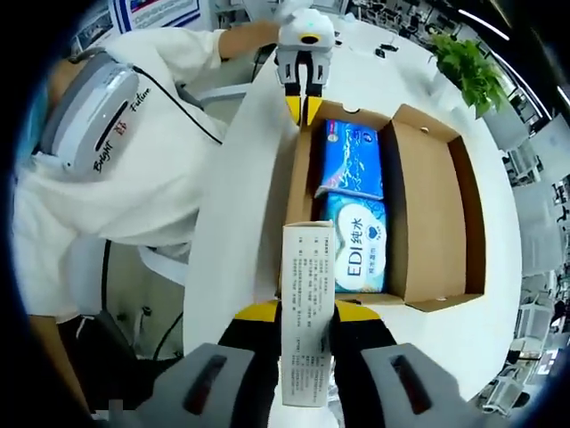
distance from camera to the small white carton near (307, 312)	8.5 cm
the small white carton near (307, 312) → the point at (286, 204) length	22.3 cm
distance camera to the point at (350, 264)	21.7 cm
lens-to-tissue pack near (356, 205) distance	24.0 cm
the shoe box near (427, 205) z-depth	22.7 cm
